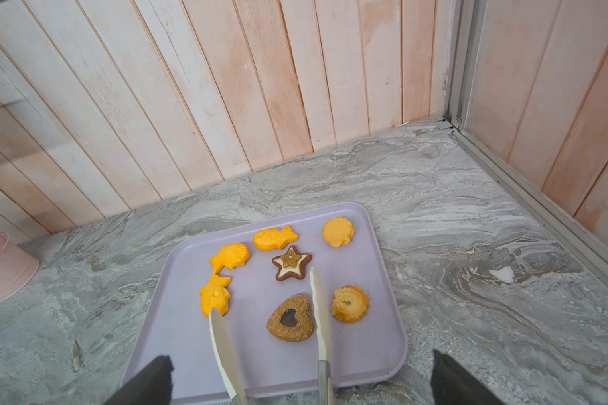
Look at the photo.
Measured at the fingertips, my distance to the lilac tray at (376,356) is 194 mm.
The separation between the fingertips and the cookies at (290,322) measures 218 mm.
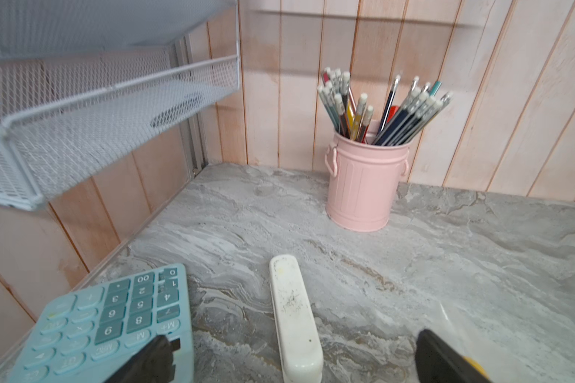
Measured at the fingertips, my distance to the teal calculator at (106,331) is 186 mm.
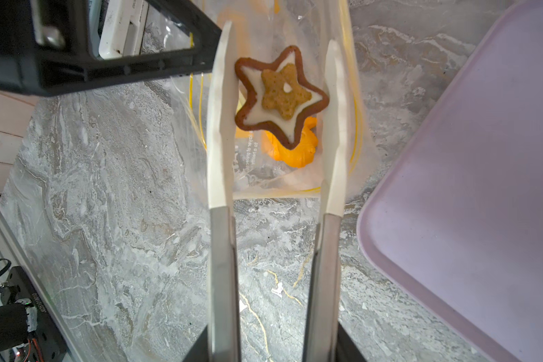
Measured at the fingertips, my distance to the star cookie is 101 mm.
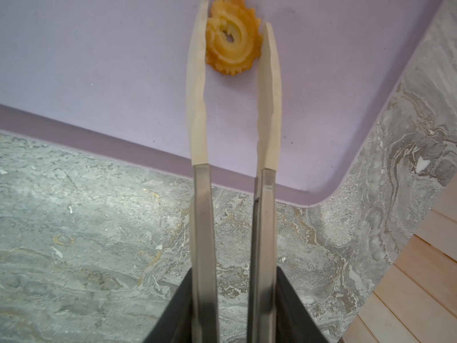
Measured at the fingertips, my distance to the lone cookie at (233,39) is 130 mm.
